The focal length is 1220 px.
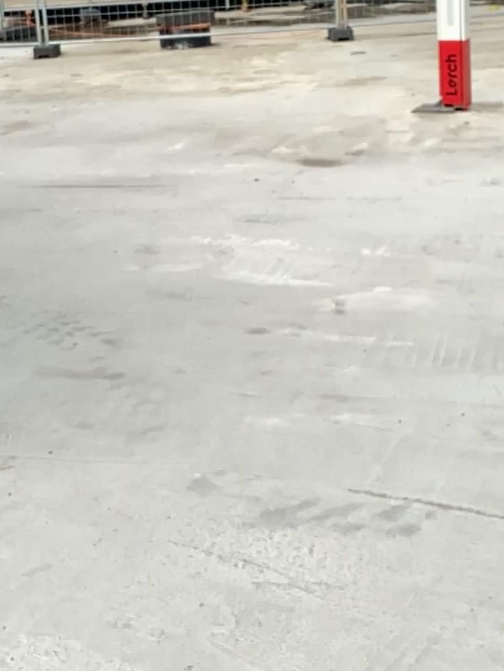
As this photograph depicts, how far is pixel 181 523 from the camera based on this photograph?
119 inches

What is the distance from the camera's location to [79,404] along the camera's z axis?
3.77 metres

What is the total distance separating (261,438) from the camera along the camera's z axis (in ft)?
11.4

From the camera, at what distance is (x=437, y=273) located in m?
4.91

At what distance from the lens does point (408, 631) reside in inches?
100

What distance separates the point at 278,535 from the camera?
2.94 m

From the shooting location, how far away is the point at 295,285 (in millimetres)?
4841

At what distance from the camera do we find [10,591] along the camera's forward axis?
2.74m
